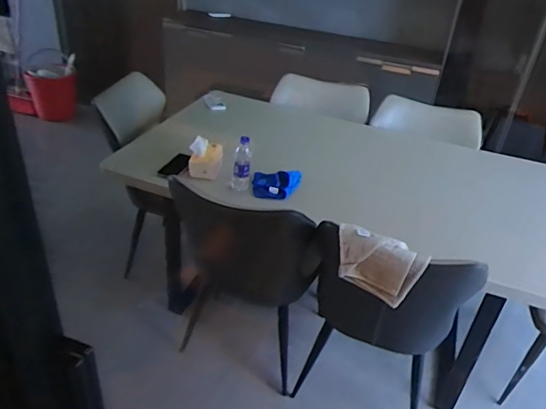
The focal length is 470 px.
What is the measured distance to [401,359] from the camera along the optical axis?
172.4cm

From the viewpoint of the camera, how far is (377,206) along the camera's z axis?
221.7 centimetres

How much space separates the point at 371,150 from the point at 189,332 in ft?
3.691

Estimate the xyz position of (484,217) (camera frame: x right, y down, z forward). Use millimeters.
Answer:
(957, 57, 2133)

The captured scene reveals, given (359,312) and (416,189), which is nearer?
(359,312)

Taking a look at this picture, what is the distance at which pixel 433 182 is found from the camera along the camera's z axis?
213.2cm

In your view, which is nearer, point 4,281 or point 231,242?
point 4,281

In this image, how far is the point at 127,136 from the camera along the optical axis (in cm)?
203.0

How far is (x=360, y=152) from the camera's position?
2.156 metres

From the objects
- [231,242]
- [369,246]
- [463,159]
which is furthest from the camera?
[463,159]

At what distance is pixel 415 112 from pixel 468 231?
1.977ft

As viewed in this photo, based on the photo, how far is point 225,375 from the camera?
1.846 m

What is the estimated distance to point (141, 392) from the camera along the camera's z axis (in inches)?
72.52

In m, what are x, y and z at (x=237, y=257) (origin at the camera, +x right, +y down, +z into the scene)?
(-0.133, 0.203, 1.796)

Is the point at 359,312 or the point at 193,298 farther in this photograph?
the point at 193,298

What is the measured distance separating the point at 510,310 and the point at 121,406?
1.538 meters

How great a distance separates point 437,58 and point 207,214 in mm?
1581

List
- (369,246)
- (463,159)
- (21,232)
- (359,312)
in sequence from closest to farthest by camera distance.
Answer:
(21,232) → (369,246) → (359,312) → (463,159)

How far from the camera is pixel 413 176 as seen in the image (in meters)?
2.149

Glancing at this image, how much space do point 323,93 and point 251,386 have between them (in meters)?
1.265

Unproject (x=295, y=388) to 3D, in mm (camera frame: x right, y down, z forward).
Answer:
(82, 666, 1703)

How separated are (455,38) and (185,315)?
191.2cm

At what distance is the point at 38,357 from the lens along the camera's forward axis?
57.5cm
